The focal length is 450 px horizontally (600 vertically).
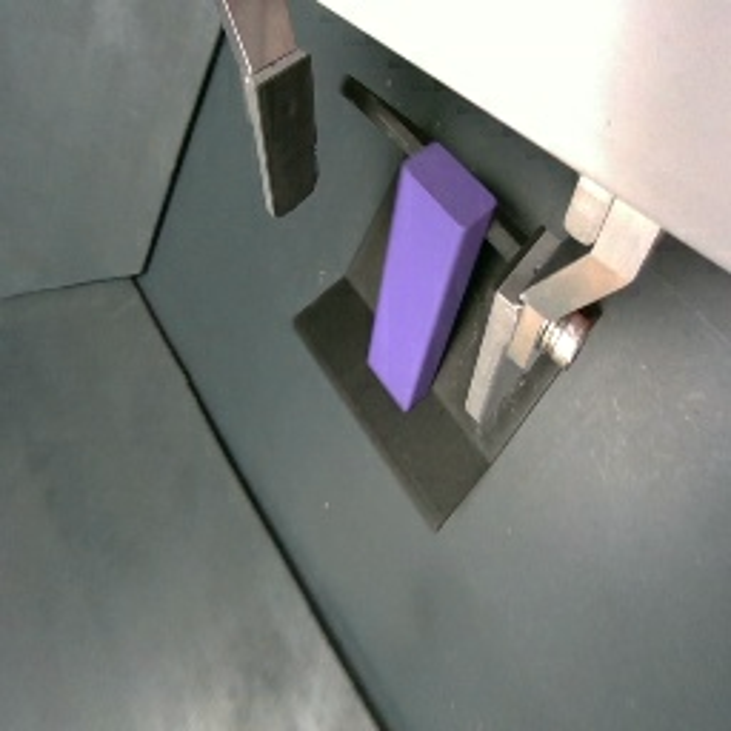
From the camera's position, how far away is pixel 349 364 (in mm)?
250

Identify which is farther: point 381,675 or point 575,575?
point 381,675

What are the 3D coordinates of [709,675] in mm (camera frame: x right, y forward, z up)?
(153, 193, -101)

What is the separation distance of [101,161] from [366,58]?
0.749ft

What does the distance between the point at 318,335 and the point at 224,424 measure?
0.14 m

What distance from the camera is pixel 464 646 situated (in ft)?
0.84

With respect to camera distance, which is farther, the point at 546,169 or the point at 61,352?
the point at 61,352

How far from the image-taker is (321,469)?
30.4 centimetres

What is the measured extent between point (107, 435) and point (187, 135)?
0.628 ft

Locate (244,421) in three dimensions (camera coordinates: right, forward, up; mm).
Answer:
(-87, 343, -32)

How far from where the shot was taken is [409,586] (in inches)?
10.71

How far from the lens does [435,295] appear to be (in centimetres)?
18.1

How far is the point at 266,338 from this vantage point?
1.063ft

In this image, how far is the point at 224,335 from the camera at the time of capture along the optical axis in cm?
34.9

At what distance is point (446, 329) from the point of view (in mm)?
206

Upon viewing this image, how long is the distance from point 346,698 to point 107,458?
0.22 meters

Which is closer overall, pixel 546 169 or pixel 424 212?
pixel 424 212

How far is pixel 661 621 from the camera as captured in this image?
20.1 cm

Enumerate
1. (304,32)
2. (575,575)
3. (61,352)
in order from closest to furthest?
1. (575,575)
2. (304,32)
3. (61,352)

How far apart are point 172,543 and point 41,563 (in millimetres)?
95

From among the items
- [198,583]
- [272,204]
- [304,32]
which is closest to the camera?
[272,204]

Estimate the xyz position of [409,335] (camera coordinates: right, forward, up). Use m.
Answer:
(0.024, 0.206, 0.010)

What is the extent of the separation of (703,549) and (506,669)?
10.7cm
